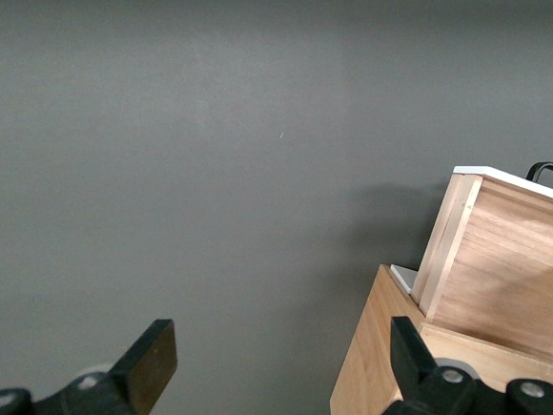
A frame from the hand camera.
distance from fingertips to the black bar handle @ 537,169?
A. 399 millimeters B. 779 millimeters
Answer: A. 399 millimeters
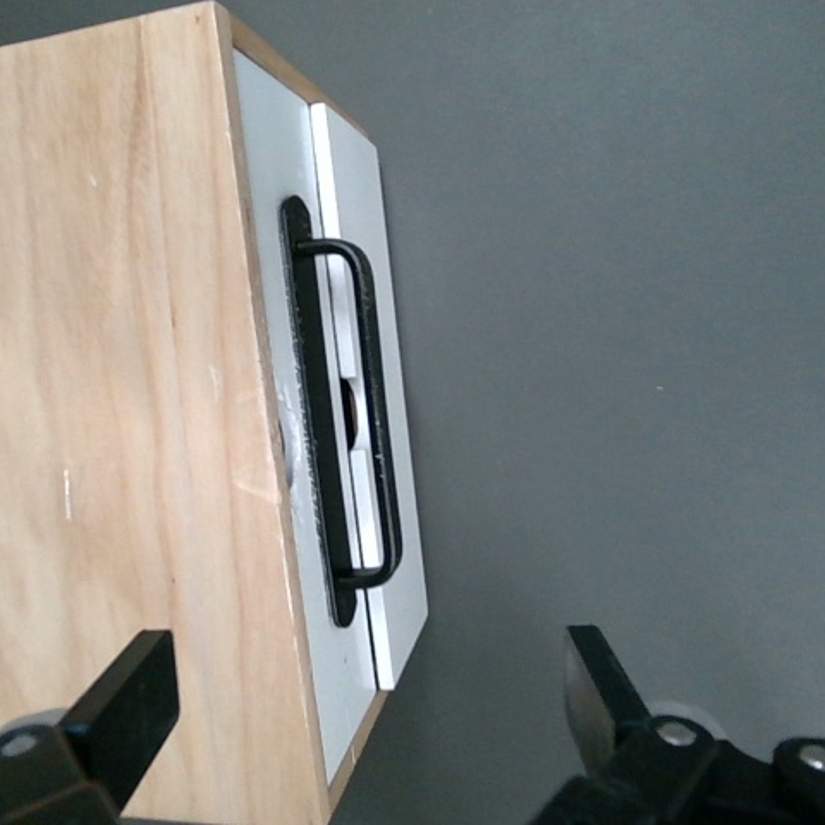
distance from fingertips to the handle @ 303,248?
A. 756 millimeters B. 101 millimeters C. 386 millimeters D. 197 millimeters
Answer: D. 197 millimeters
